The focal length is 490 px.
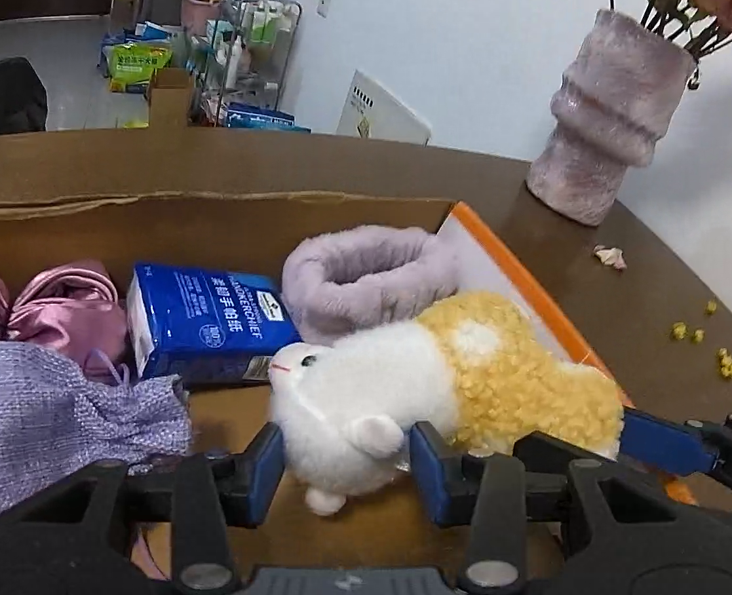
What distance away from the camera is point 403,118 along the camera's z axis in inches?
45.20

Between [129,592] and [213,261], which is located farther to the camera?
[213,261]

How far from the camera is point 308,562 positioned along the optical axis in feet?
0.552

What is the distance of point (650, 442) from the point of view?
0.522 feet

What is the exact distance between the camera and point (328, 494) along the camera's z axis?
0.147 metres

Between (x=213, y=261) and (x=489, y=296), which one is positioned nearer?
(x=489, y=296)

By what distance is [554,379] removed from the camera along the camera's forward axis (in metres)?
0.164

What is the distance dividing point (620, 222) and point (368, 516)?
55.1 cm

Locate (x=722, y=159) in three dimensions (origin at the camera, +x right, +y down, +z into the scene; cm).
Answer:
(48.4, -19.0, 51.6)

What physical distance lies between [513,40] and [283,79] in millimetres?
1186

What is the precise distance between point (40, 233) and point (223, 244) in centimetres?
8.7

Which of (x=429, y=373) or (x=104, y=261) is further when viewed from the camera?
(x=104, y=261)

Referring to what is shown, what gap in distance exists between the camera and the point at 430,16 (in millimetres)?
1037

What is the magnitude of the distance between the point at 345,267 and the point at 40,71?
2990mm

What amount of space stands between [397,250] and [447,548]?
146mm

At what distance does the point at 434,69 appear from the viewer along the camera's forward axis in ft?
3.441

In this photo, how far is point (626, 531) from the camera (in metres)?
0.065

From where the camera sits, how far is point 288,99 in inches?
69.61

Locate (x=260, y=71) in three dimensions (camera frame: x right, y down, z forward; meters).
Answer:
(-0.407, -0.891, 1.749)

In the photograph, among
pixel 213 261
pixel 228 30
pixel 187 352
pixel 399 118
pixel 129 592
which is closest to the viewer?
pixel 129 592

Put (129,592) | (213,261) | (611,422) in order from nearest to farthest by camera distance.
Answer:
(129,592), (611,422), (213,261)

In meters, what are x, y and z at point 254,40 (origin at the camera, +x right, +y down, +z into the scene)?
(-0.393, -0.925, 1.559)

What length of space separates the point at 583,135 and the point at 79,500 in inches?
20.56
